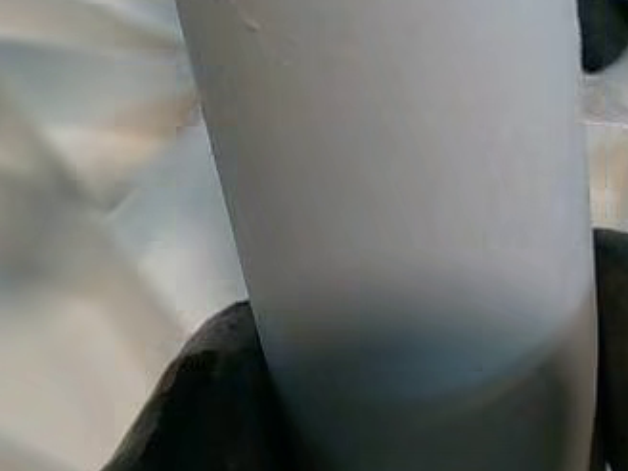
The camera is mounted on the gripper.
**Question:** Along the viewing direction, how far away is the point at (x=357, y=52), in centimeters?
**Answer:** Approximately 6.1 cm.

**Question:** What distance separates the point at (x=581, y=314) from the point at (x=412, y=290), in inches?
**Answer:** Roughly 0.7 in in a straight line.

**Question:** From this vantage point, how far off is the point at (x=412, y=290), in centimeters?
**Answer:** I'd say 6.7 cm.

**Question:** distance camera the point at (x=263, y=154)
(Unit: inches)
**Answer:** Close to 2.7 in.

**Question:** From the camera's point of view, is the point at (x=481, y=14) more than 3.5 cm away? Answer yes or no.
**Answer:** yes

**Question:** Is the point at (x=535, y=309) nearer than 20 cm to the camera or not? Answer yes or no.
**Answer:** yes

